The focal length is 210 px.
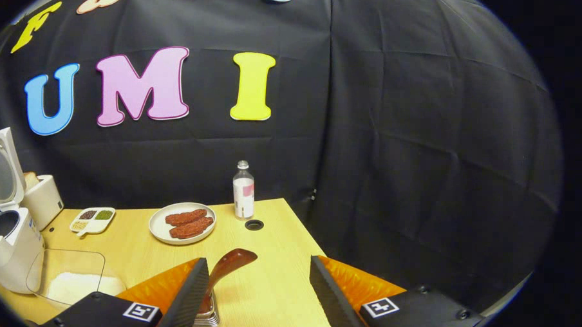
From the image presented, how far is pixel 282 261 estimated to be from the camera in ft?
1.399

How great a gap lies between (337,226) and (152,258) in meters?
0.775

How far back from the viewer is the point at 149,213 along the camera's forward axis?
0.552 metres

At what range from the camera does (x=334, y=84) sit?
86.9 centimetres

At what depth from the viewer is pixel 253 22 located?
0.657m

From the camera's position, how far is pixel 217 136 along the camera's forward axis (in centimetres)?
73.7

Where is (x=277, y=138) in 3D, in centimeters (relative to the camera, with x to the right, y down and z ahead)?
(-5.3, -12.0, 85.5)

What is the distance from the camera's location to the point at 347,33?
0.756m

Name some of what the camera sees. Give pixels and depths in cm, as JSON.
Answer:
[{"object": "chopstick holder", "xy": [208, 317], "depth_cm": 20.4}, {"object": "table", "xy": [281, 255], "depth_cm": 44.7}, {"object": "bottle", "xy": [243, 190], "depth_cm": 56.2}]

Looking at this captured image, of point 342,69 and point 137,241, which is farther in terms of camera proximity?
point 342,69

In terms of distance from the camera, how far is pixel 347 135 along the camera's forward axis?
2.790ft

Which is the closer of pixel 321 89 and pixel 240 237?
pixel 240 237

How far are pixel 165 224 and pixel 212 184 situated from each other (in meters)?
0.301

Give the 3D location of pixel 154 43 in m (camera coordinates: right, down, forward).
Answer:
(-0.470, -0.514, 0.509)

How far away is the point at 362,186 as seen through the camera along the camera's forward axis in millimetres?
815

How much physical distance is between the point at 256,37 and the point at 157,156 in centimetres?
66.2

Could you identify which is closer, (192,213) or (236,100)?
(192,213)

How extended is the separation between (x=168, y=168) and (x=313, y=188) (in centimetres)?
67.8
